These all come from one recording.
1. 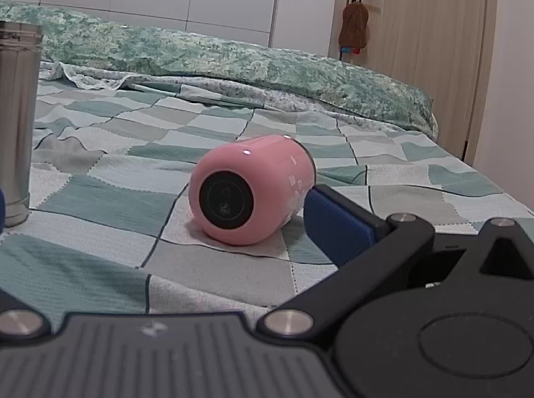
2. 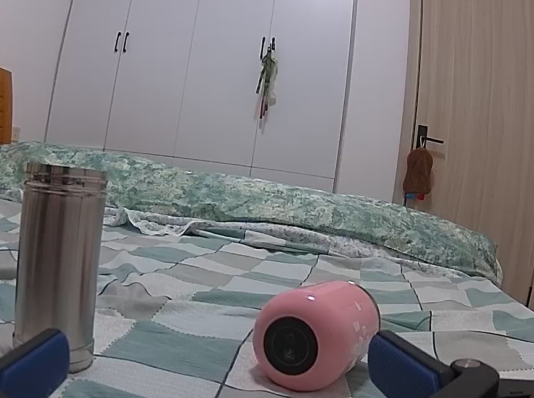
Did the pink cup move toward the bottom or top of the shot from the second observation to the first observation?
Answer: top
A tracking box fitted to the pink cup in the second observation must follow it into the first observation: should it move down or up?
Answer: up
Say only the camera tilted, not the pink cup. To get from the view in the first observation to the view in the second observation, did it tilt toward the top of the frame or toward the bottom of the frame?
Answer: toward the top of the frame
